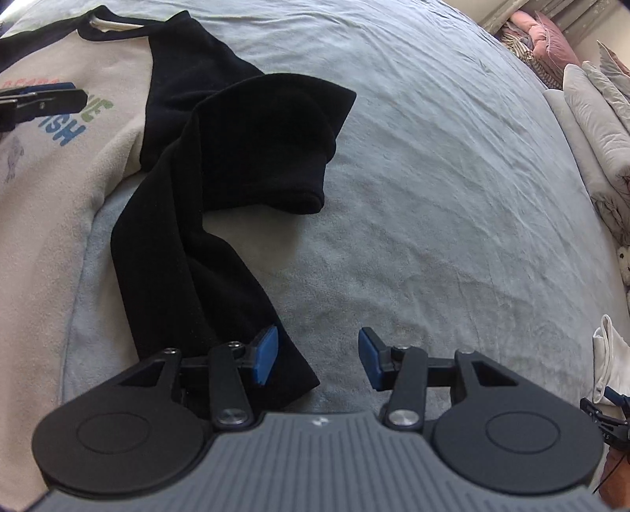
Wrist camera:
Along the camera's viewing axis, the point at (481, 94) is 43.9 cm out.
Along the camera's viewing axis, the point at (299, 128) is 19.1 cm out.
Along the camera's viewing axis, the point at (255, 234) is 19.2 cm out.
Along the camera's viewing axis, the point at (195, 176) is 14.9 cm out.
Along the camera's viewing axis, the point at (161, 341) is 12.9 cm out.
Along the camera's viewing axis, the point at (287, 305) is 18.1 cm out.
